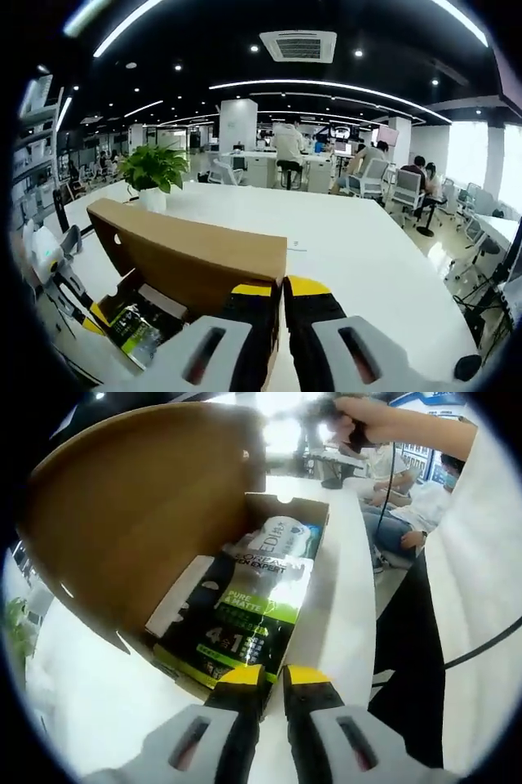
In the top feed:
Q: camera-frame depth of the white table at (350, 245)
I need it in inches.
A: The white table at (350, 245) sits about 20.8 inches away.
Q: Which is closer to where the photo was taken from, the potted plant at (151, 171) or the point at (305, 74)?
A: Looks like the potted plant at (151, 171).
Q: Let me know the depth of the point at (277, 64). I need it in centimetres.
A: Depth: 268.1 centimetres.
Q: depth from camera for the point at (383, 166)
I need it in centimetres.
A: It's roughly 209.8 centimetres from the lens.
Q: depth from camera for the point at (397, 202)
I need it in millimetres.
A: Depth: 2353 millimetres.
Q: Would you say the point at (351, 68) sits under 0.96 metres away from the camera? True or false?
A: false
